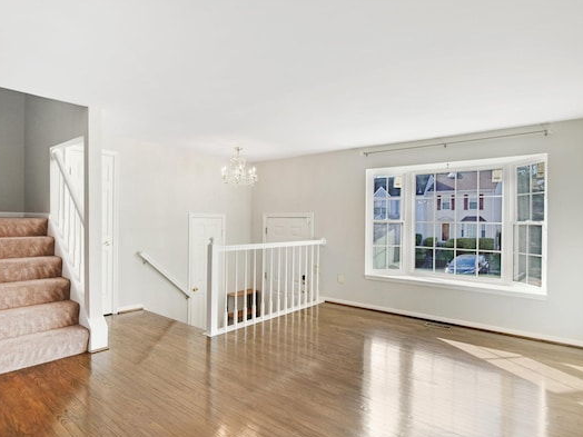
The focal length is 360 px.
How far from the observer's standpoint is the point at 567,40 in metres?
2.10

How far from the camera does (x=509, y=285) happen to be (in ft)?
13.5

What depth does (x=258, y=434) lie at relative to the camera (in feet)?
6.75

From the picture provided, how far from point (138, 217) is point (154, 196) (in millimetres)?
382

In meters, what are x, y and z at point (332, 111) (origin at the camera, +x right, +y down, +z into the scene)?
(0.38, -1.02, 3.40)

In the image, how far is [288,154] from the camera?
5513 millimetres

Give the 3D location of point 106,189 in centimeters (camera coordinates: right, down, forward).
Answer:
(-233, -36, 434)

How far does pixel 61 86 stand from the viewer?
2.72 metres

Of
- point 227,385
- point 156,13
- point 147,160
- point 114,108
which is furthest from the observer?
point 147,160

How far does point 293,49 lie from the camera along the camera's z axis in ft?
7.12

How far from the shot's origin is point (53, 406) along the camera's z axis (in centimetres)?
225

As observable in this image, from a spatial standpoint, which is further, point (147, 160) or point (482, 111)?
point (147, 160)

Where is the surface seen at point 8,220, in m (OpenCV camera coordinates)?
(-3.18, 0.02, 3.83)

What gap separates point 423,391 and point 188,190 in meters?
4.09

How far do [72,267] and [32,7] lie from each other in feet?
8.82

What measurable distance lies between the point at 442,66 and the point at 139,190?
12.7ft

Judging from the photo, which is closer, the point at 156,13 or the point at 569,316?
the point at 156,13

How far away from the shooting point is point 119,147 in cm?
447

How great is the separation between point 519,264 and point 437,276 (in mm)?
889

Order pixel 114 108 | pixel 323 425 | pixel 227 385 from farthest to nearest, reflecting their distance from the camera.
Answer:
pixel 114 108
pixel 227 385
pixel 323 425

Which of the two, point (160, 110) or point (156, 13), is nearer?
point (156, 13)

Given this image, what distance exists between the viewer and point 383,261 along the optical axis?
5.04 metres

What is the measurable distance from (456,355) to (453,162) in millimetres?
2222
